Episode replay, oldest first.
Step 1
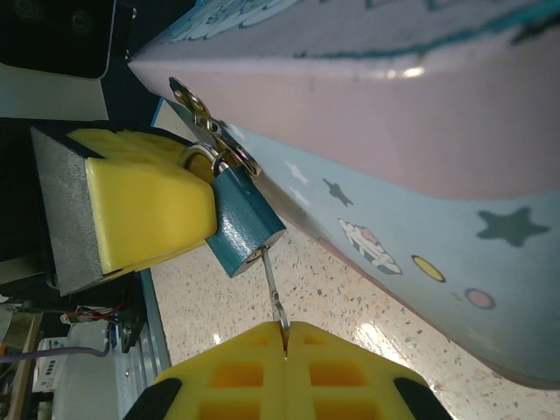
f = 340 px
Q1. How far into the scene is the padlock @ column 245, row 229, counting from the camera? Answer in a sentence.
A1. The camera sees the padlock @ column 245, row 229 at a depth of 10.1 cm.

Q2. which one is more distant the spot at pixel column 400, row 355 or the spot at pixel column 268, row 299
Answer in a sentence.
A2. Between the spot at pixel column 400, row 355 and the spot at pixel column 268, row 299, the object deeper in the scene is the spot at pixel column 268, row 299.

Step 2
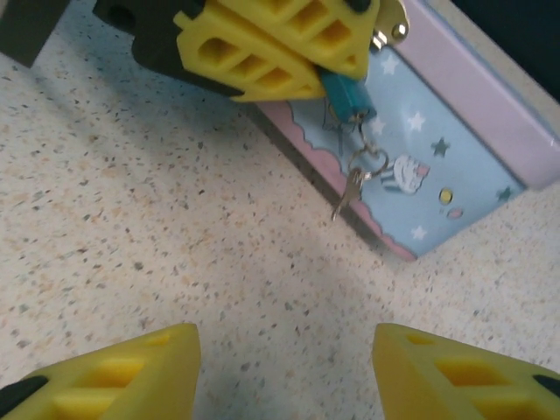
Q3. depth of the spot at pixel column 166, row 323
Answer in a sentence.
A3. Along the camera's viewing axis, the spot at pixel column 166, row 323 is 14.1 cm out.

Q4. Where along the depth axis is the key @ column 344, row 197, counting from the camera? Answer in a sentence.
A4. The key @ column 344, row 197 is at a depth of 16.1 cm.

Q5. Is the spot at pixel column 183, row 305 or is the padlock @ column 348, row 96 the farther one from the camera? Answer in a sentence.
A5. Between the spot at pixel column 183, row 305 and the padlock @ column 348, row 96, the greater distance from the camera belongs to the spot at pixel column 183, row 305.

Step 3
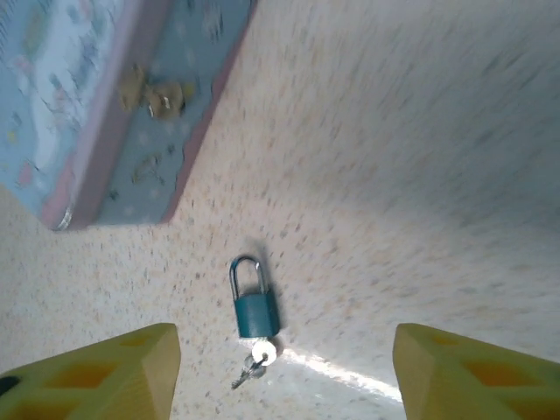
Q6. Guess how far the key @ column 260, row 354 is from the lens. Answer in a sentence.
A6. The key @ column 260, row 354 appears at a camera distance of 20.3 cm.

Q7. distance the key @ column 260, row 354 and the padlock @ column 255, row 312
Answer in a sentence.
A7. Measured point to point, the key @ column 260, row 354 and the padlock @ column 255, row 312 are 2.9 cm apart.

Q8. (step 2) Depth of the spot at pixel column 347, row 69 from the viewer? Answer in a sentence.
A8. The range from the camera to the spot at pixel column 347, row 69 is 11.1 cm.

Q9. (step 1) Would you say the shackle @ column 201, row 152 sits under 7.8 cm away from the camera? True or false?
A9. False.

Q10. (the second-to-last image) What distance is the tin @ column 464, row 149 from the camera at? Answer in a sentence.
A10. The tin @ column 464, row 149 has a depth from the camera of 13.0 cm.

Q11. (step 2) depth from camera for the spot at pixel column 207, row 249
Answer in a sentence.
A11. In camera coordinates, the spot at pixel column 207, row 249 has a depth of 16.2 cm.

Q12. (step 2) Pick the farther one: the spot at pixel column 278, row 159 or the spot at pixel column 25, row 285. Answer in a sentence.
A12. Of the spot at pixel column 278, row 159 and the spot at pixel column 25, row 285, the camera is farther from the spot at pixel column 278, row 159.

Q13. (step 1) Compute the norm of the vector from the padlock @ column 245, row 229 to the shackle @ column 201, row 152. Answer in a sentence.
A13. The actual distance between the padlock @ column 245, row 229 and the shackle @ column 201, row 152 is close to 3.2 cm.

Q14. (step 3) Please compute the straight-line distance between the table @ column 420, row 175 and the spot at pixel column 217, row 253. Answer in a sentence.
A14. The distance separating the table @ column 420, row 175 and the spot at pixel column 217, row 253 is roughly 13.0 cm.

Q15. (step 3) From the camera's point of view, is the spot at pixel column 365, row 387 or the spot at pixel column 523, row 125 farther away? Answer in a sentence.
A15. Depth comparison of the spot at pixel column 523, row 125 and the spot at pixel column 365, row 387: the farther is the spot at pixel column 365, row 387.

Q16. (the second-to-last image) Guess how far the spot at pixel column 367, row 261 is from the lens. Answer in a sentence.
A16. The camera sees the spot at pixel column 367, row 261 at a depth of 19.7 cm.

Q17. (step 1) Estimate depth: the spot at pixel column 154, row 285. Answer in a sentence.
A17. The distance between the lens and the spot at pixel column 154, row 285 is 43.8 cm.

